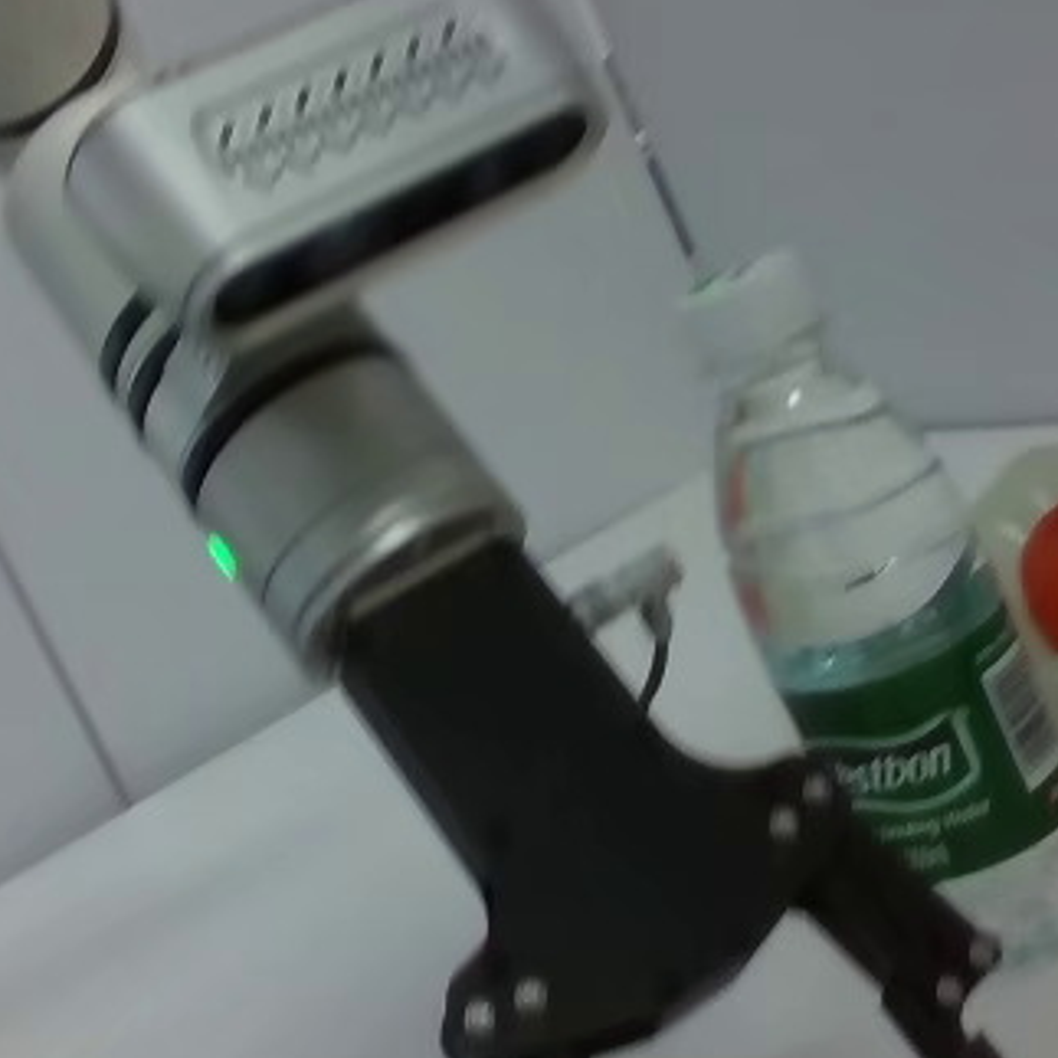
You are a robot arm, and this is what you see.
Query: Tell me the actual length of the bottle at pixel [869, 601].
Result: about 180 millimetres
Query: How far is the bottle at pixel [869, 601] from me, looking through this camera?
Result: about 462 millimetres
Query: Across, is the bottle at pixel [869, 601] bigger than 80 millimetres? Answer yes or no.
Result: no
